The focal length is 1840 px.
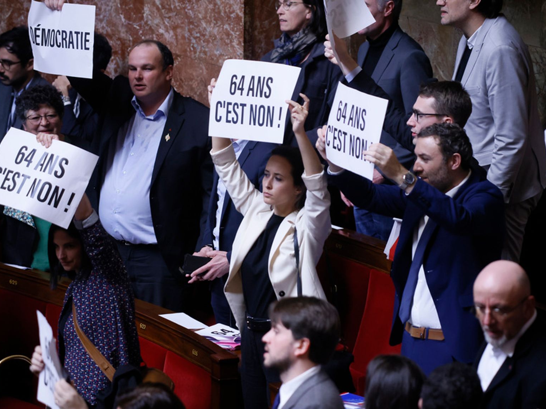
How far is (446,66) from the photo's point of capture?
41.2 feet

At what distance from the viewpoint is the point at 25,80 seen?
12367 mm

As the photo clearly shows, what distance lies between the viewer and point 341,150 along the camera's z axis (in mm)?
7255

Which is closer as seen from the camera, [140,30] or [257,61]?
[257,61]

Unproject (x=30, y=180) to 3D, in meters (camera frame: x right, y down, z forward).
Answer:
(-1.04, -0.10, 7.94)

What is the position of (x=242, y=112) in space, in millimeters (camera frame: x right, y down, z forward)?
(-135, -408, 8174)

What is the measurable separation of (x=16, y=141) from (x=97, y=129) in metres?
2.42

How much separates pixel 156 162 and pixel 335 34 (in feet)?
7.58

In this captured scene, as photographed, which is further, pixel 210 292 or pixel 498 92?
pixel 210 292

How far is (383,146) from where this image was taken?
267 inches

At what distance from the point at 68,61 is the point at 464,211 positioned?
369cm

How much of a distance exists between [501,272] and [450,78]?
695 centimetres

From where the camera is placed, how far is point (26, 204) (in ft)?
25.7

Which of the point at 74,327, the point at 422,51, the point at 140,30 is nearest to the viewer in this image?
the point at 74,327

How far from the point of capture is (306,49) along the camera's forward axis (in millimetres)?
9655

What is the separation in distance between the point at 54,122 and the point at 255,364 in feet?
9.36

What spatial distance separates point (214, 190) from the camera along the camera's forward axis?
32.1 ft

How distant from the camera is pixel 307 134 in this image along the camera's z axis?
30.0ft

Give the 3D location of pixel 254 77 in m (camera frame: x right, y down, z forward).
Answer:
(-0.08, -0.56, 8.13)

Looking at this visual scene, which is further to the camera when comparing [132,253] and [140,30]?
[140,30]

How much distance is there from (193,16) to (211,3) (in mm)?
280

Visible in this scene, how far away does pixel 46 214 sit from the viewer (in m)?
7.56

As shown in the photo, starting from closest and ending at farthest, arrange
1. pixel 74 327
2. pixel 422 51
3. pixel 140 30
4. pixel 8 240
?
pixel 74 327
pixel 422 51
pixel 8 240
pixel 140 30
